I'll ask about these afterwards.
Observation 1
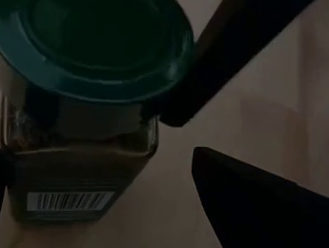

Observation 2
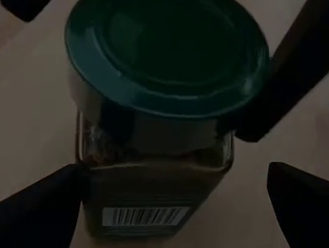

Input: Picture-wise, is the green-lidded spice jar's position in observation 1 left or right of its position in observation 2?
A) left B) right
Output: A)
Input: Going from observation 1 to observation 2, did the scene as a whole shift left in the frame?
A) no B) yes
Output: A)
